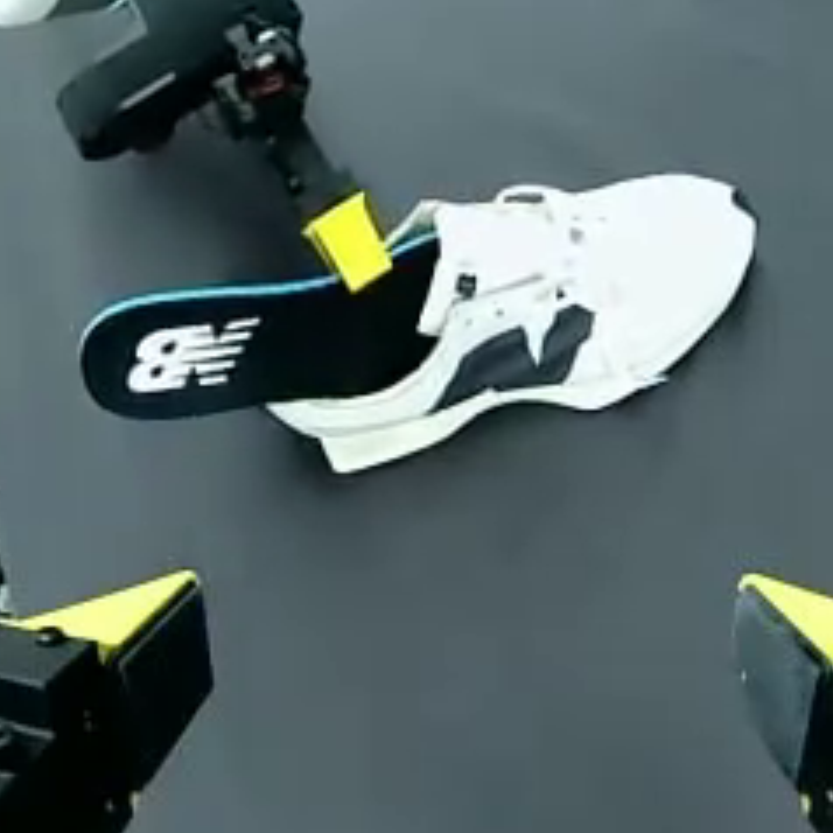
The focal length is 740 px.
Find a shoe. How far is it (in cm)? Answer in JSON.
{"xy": [572, 299], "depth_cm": 37.3}
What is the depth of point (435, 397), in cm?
38.2
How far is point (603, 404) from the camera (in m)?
0.409
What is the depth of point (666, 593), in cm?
37.2
